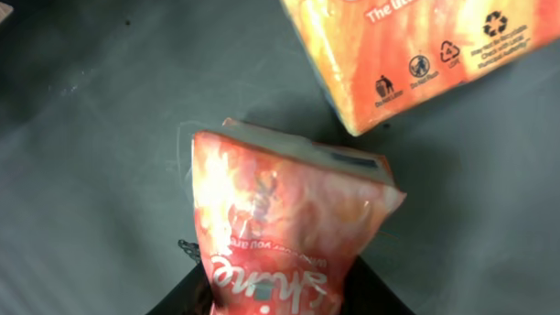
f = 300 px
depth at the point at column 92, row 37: 10.2 cm
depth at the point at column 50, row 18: 9.8 cm
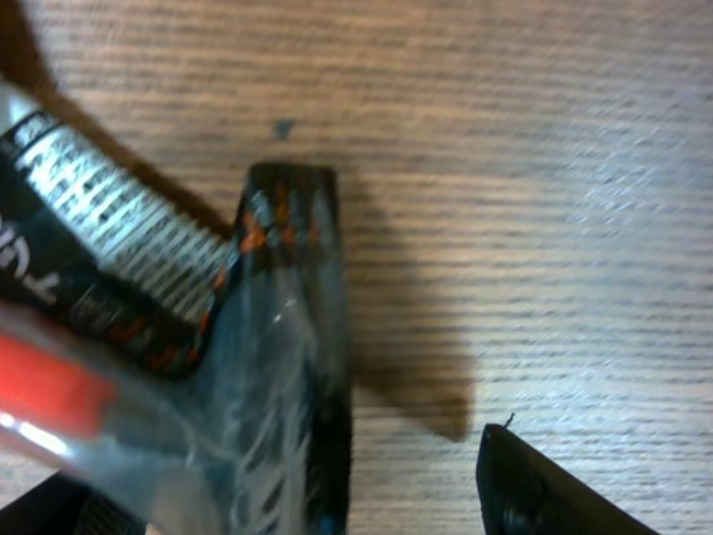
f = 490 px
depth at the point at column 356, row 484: 10.6 cm
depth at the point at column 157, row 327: 6.8 cm
